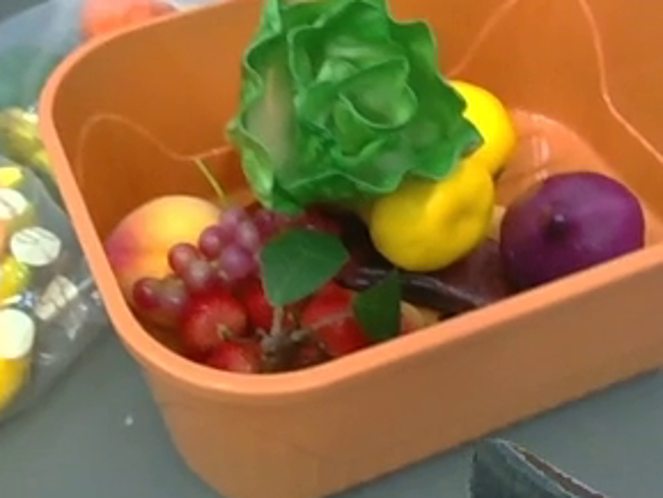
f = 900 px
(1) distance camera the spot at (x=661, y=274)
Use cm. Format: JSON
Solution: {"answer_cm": 42.8}
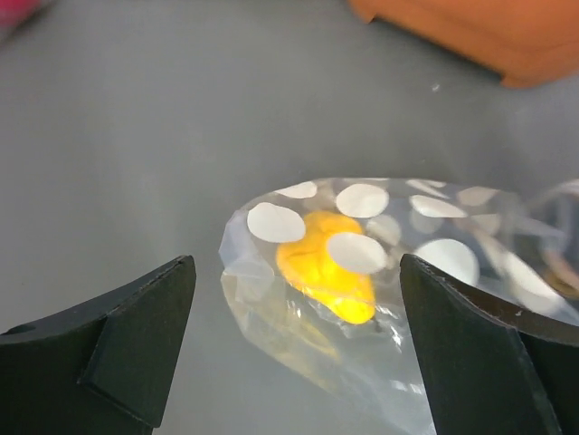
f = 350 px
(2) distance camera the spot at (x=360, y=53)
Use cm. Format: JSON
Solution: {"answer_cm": 31.8}
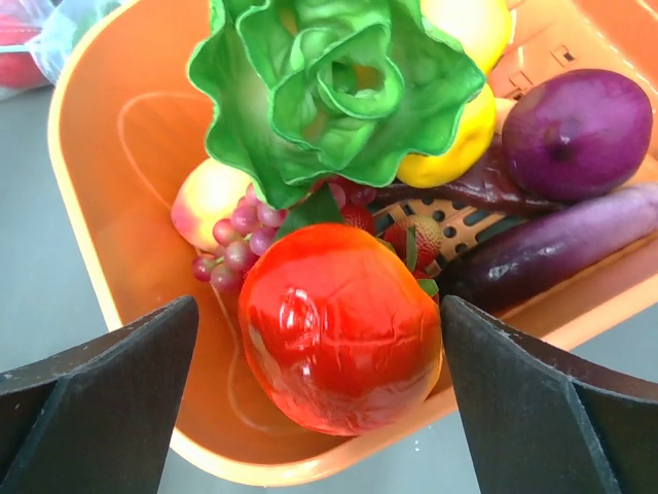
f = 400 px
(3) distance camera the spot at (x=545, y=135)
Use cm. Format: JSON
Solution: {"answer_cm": 23.0}
